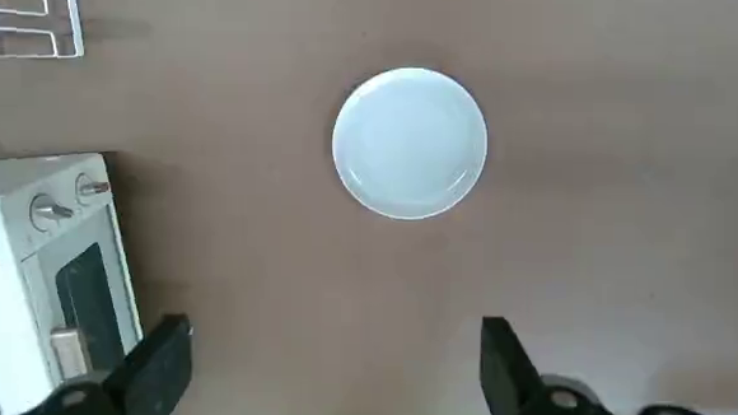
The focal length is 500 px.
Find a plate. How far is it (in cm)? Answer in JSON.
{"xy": [409, 138], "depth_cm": 59.9}
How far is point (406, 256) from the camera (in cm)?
64.6
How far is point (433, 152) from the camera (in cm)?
60.2
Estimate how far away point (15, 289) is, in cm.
44.7
